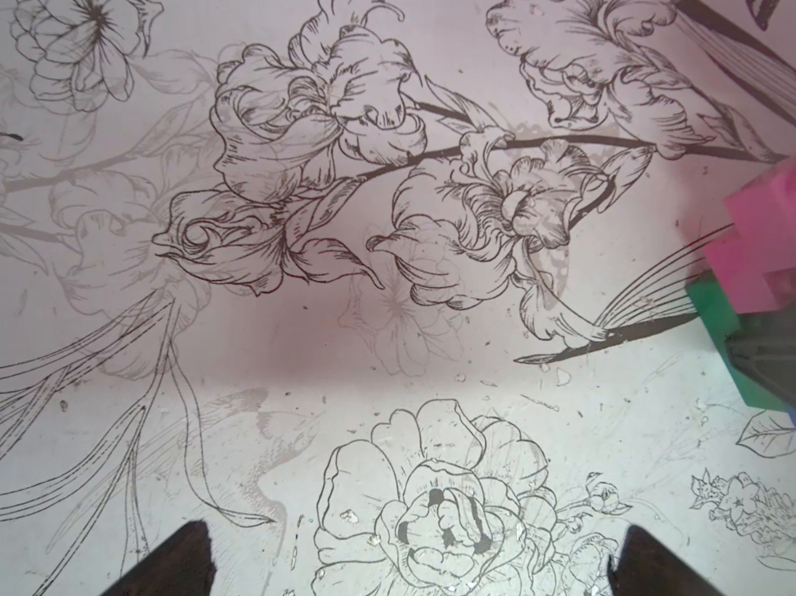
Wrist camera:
Query: How far away along the pointing direction is the lego assembly seen at x=746, y=261 from the gripper fingertips? In centimeters, please. Answer in JSON.
Result: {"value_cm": 9}
Query: Could you tell me the side and height adjustment to line the gripper up with the lego assembly seen at x=746, y=261? In centimeters, please. Answer in JSON. Count right and down as positive.
Result: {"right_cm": 13, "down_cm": -3}
Query: The distance from the gripper fingertips to the green brick seen at x=712, y=313 is what? In centimeters, please. Answer in JSON.
Result: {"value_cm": 18}
